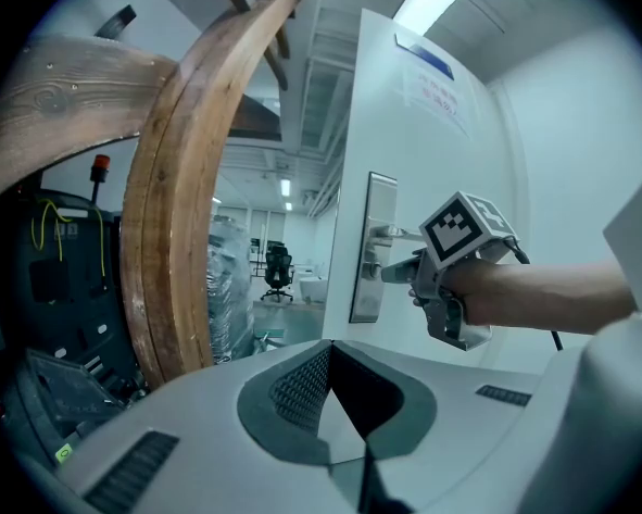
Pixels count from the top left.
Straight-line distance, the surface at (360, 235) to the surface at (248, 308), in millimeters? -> Approximately 1050 millimeters.
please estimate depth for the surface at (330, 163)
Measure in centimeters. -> Approximately 242.7 centimeters.
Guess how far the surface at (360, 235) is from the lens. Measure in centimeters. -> Approximately 32.0 centimeters.
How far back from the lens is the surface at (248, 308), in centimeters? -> Approximately 108.6 centimeters.
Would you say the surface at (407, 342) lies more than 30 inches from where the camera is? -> No.
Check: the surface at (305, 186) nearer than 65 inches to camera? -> No.
